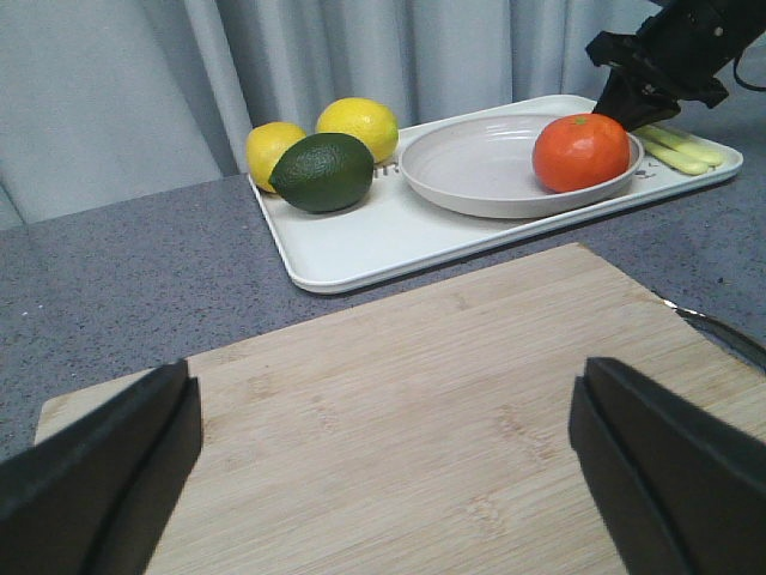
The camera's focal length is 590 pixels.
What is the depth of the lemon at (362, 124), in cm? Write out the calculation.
Physical size ~ 7.3 cm
Edges: (328, 106), (396, 142)
Size in the image = sqrt((396 - 328)**2 + (142 - 106)**2) = 77 px
Distance = focal length * physical size / size in the image = 590 * 7.3 / 77 = 55.9 cm
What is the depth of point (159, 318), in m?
0.399
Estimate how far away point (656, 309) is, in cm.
31.6
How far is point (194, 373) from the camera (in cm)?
31.7
